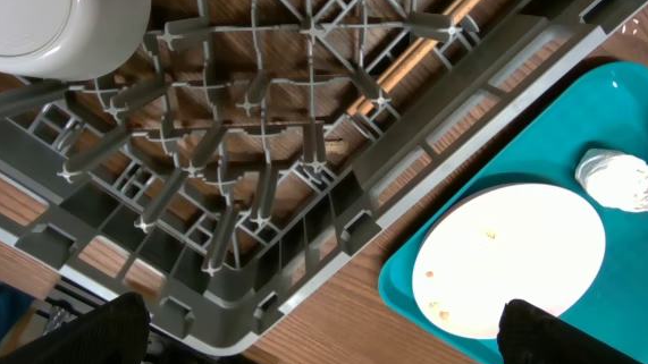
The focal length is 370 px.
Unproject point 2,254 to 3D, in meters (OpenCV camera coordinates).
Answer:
(-0.302, 0.068, 0.345)

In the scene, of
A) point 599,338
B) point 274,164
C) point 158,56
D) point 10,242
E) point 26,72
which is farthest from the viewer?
point 599,338

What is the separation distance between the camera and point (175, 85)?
276 millimetres

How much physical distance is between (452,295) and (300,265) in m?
0.201

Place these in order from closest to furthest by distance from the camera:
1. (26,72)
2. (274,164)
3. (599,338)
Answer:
(26,72), (274,164), (599,338)

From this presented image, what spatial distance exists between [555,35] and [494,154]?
0.420 feet

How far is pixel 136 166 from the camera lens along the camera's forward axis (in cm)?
30.8

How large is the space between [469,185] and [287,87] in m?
0.179

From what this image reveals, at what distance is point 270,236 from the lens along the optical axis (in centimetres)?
33.8

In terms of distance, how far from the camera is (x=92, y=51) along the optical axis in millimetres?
199

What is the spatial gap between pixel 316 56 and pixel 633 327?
1.599 feet

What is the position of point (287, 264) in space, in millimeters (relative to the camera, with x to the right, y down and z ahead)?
(-28, 64, 285)

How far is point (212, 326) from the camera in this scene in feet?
0.916

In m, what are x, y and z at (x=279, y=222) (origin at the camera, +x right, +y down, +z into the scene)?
(-0.040, 0.037, 0.335)

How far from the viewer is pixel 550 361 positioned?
0.075m

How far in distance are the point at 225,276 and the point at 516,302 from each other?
275 millimetres

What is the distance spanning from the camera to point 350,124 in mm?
299

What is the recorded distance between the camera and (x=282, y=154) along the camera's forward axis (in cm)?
31.2

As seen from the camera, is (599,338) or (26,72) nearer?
(26,72)

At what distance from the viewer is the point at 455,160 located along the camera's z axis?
0.217 meters

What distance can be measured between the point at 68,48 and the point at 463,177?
11.92 inches

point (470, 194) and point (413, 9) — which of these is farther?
point (470, 194)

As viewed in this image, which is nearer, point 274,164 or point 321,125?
point 321,125
